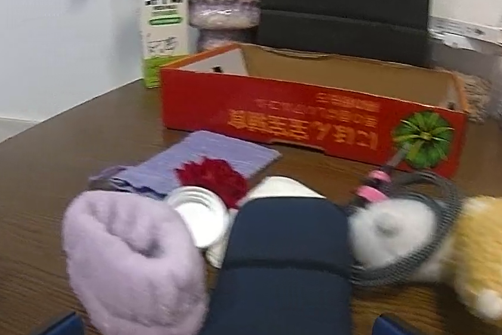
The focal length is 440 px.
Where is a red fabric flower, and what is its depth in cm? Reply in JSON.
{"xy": [213, 175], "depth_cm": 31.2}
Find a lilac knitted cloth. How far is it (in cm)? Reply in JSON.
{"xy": [133, 261], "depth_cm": 19.4}
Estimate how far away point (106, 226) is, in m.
0.23
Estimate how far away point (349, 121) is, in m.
0.41
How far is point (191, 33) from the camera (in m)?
0.68
